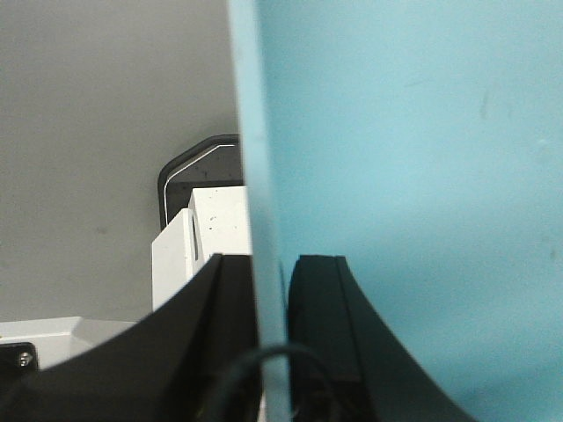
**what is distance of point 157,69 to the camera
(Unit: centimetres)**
98.7 centimetres

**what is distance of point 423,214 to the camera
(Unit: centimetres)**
17.6 centimetres

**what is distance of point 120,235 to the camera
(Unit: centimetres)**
109.7 centimetres

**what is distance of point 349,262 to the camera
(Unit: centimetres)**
17.2 centimetres

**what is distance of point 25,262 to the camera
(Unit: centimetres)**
101.5 centimetres

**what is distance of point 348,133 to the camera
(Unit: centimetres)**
16.5 centimetres

